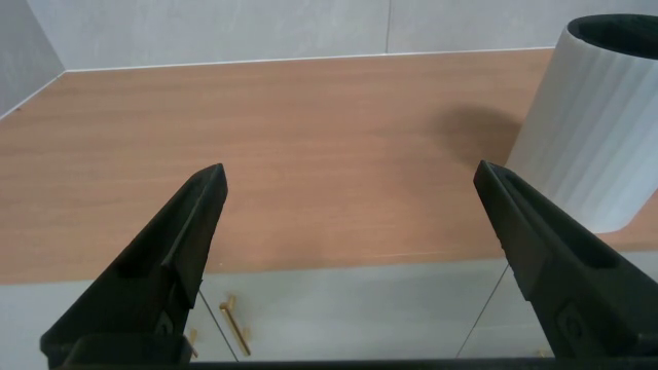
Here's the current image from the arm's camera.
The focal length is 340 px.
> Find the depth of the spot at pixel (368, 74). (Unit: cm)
72.1 cm
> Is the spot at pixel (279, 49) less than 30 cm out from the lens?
No
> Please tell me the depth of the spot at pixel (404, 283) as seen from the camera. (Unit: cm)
40.1 cm
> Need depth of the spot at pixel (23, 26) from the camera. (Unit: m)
0.676 m
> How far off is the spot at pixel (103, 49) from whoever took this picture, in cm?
74.9 cm
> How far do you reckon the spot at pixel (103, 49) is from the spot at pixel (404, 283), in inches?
32.0 in
